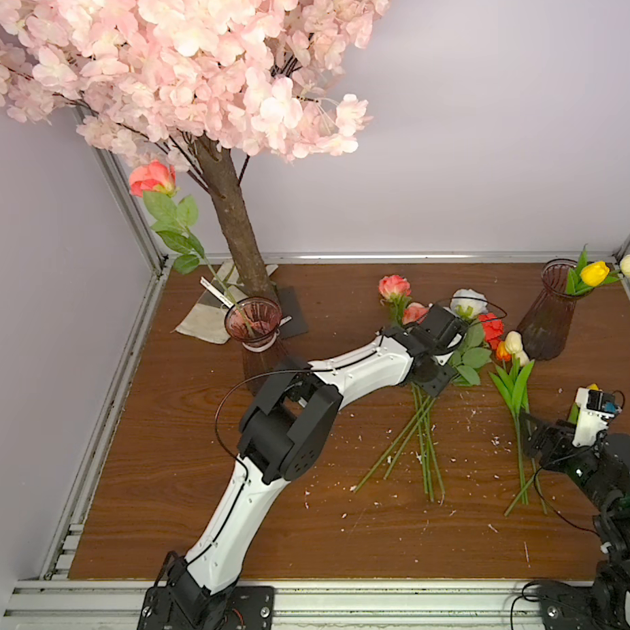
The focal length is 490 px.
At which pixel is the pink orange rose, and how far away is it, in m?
(173, 217), 0.787 m
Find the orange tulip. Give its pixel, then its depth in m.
(502, 350), 1.017 m
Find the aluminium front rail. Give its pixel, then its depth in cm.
(468, 614), 76.0 cm
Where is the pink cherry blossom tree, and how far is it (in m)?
(211, 70), 0.525 m
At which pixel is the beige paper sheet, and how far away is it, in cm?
(201, 321), 112.8 cm
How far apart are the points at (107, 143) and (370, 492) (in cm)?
71.9
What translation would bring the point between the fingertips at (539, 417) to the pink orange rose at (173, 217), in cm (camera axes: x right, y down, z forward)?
-60.9, -33.6, -7.1
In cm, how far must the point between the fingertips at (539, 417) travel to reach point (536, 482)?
11.8
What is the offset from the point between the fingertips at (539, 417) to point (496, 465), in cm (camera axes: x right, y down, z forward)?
-6.2, 9.6, 4.1
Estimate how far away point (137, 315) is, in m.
1.192
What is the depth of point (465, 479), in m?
0.883
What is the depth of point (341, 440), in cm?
93.4
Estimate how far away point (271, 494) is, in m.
0.618
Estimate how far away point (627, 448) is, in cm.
65.6
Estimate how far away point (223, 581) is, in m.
0.646
